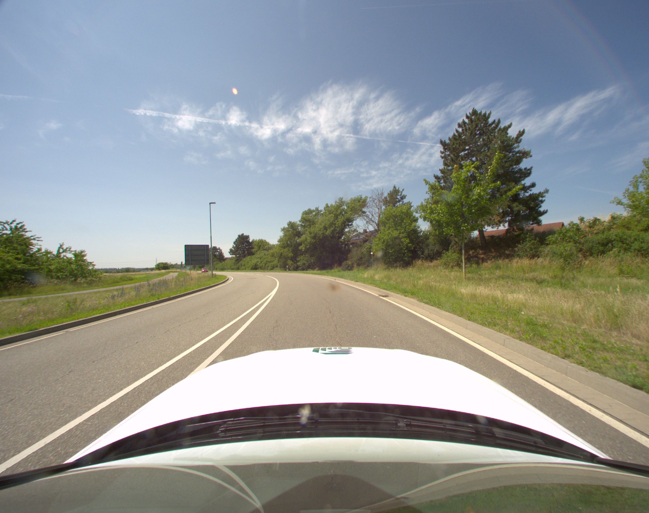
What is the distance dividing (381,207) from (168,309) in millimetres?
27341

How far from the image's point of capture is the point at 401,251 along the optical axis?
80.2ft

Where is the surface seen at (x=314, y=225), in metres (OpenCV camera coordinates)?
(-2.51, -4.84, 40.70)

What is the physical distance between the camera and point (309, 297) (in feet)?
32.0

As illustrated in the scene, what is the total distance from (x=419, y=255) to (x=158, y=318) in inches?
909

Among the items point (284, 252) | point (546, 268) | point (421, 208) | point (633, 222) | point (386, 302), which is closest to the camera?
point (386, 302)

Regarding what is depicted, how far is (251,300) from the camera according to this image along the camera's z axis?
9423 mm

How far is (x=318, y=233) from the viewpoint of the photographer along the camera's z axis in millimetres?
36079

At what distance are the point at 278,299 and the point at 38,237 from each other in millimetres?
33556

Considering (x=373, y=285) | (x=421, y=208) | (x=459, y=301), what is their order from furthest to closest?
1. (x=421, y=208)
2. (x=373, y=285)
3. (x=459, y=301)

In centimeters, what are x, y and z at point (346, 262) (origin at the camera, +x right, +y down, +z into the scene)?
(235, 96, 3264)

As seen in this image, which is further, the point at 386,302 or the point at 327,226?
the point at 327,226

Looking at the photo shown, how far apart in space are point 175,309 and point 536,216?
2328cm

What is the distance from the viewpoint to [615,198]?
16179 mm

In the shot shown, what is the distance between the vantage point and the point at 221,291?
13885 mm

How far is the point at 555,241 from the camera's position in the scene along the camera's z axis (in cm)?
1615

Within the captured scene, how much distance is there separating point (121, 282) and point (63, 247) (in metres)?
6.89

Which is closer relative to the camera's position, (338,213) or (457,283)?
(457,283)

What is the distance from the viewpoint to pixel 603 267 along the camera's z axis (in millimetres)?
12091

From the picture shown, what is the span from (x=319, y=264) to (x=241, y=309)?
32239 millimetres

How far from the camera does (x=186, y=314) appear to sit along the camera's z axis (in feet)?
25.1

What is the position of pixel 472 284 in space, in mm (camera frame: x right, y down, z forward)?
(5407, 1093, 9181)

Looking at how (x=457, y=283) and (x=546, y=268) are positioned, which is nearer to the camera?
(x=457, y=283)
